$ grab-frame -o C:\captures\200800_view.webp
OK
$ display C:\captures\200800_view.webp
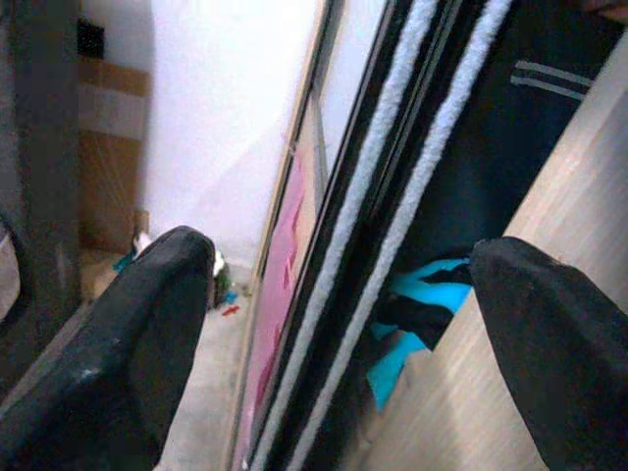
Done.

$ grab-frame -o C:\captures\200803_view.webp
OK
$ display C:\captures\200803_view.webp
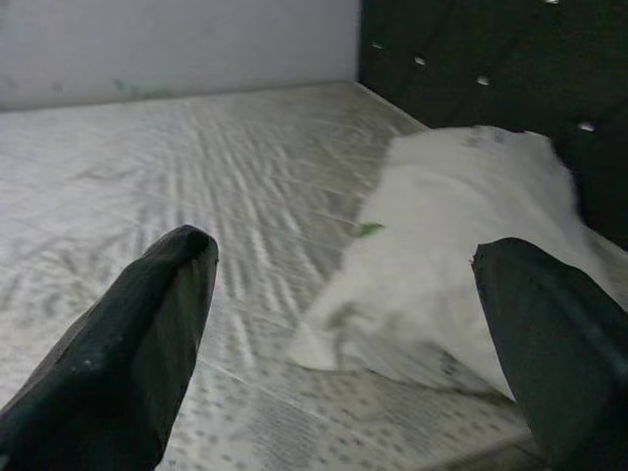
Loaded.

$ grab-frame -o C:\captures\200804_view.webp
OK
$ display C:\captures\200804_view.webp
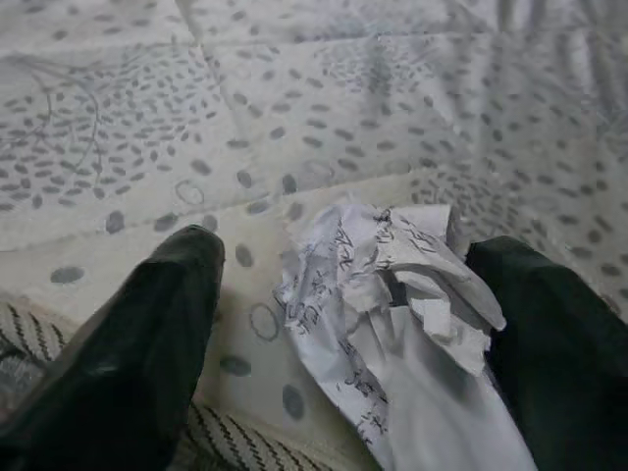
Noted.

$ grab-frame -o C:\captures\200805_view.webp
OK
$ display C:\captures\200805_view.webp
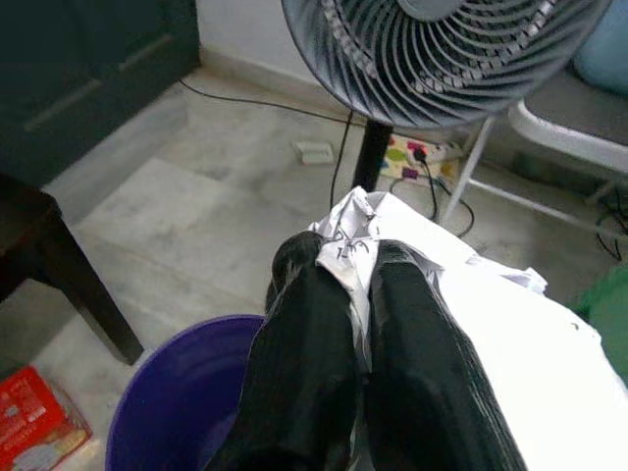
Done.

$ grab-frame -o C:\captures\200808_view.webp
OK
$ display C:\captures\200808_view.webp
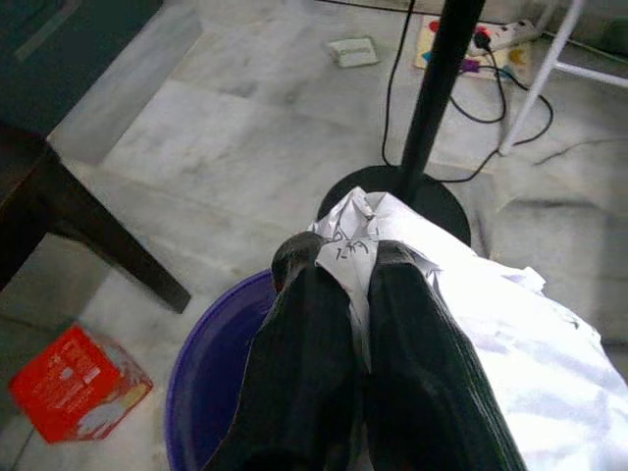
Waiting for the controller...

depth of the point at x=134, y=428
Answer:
About 630 millimetres.
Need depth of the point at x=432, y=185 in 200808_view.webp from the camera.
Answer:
779 millimetres, roughly.
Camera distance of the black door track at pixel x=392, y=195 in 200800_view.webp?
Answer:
Its depth is about 256 millimetres.
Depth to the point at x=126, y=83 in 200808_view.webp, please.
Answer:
Around 947 millimetres.
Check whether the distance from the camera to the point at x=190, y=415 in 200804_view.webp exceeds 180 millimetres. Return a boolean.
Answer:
false
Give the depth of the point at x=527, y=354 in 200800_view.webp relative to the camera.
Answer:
That's 79 millimetres.
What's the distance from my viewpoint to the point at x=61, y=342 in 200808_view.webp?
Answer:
About 564 millimetres from the camera.
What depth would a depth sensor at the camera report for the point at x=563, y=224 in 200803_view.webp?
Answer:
Approximately 498 millimetres.
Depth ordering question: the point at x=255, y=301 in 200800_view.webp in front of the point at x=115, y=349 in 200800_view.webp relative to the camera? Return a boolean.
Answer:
false
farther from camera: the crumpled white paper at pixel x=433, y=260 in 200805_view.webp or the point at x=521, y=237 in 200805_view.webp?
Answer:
The point at x=521, y=237 in 200805_view.webp is further.
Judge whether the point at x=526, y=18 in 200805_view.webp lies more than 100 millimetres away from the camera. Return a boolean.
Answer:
true
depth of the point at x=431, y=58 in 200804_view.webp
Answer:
223 millimetres.
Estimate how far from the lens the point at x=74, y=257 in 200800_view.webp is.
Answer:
972 millimetres from the camera.
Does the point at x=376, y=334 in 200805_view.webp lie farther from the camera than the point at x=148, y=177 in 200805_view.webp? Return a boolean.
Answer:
false
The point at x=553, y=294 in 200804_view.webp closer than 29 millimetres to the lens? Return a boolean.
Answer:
false
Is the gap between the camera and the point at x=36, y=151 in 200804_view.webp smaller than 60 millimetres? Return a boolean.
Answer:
false
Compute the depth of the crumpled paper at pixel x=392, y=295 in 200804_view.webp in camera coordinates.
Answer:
That's 78 millimetres.
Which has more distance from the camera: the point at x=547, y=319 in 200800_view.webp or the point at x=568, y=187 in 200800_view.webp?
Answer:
The more distant is the point at x=568, y=187 in 200800_view.webp.
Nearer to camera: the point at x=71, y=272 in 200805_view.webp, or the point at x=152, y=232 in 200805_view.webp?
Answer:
The point at x=71, y=272 in 200805_view.webp sits closer.
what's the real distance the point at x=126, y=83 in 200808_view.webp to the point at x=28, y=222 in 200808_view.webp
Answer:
Roughly 717 millimetres in a straight line.
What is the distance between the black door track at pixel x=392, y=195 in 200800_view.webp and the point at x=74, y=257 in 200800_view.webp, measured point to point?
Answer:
That's roughly 959 millimetres.
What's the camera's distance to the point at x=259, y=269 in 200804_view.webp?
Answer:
Maybe 122 millimetres.
